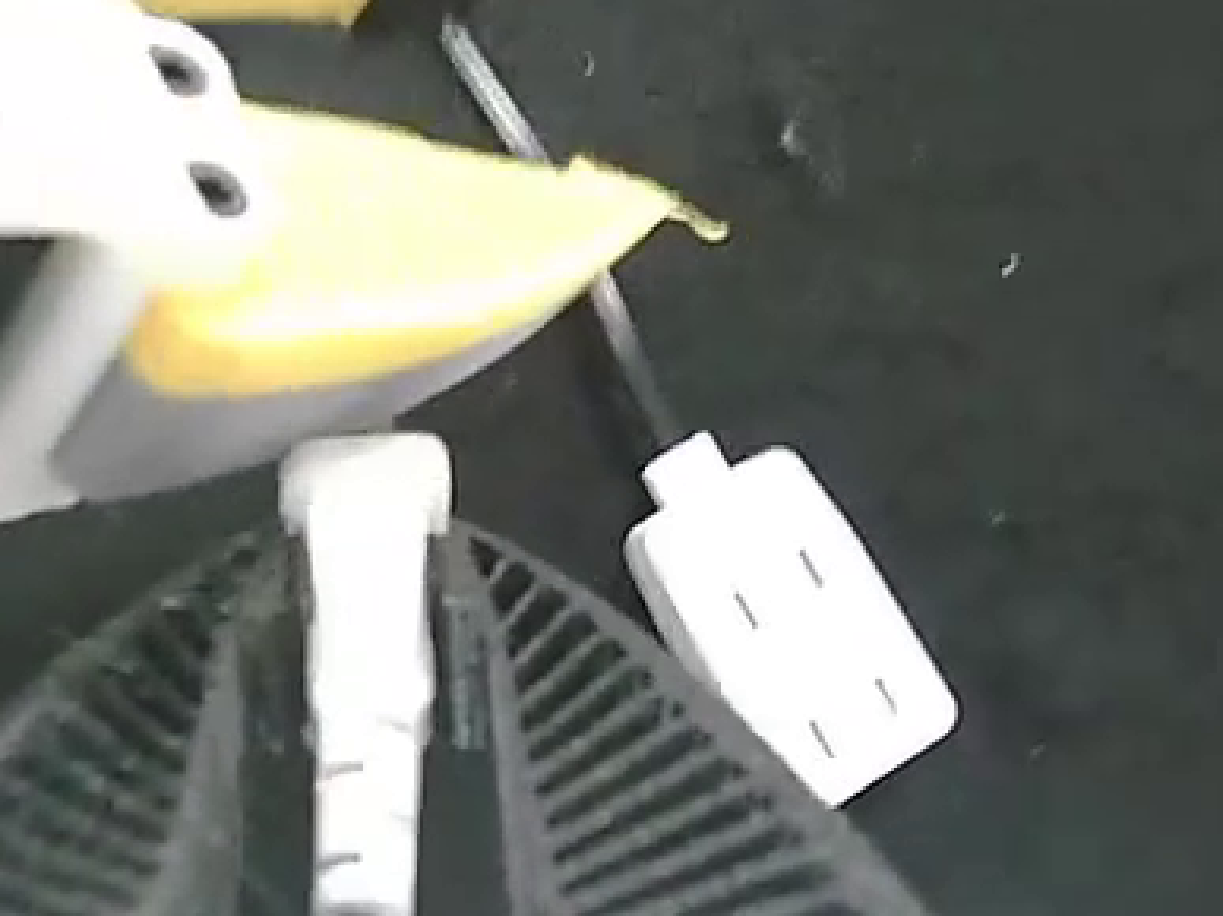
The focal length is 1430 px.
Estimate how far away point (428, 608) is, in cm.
12.2
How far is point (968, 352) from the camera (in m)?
0.245
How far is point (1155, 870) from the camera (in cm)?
22.8
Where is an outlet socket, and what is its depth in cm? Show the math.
Pixel: (797, 633)
Edges: (672, 450), (884, 779)
Apparent size = sqrt((884 - 672)^2 + (779 - 450)^2) = 391 px
Real size: about 5.7 cm
Distance from the camera = focal length * real size / apparent size = 1430 * 5.7 / 391 = 20.8 cm
